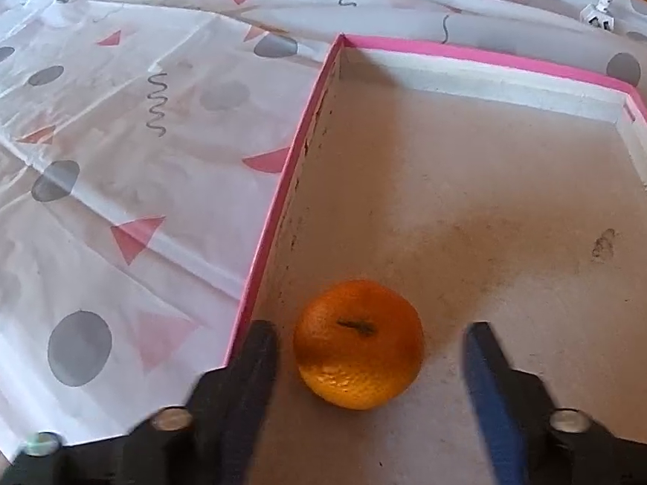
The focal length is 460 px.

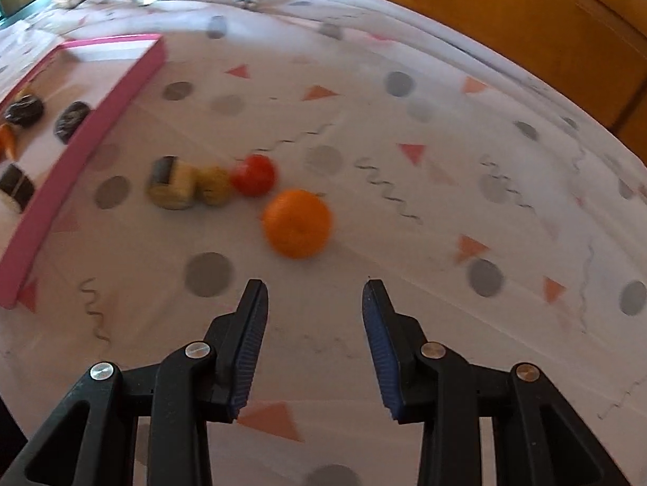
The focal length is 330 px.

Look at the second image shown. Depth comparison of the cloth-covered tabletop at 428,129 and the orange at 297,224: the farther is the cloth-covered tabletop.
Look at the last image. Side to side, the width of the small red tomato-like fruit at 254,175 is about 3 cm.
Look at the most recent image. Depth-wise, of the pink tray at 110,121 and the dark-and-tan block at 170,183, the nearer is the dark-and-tan block.
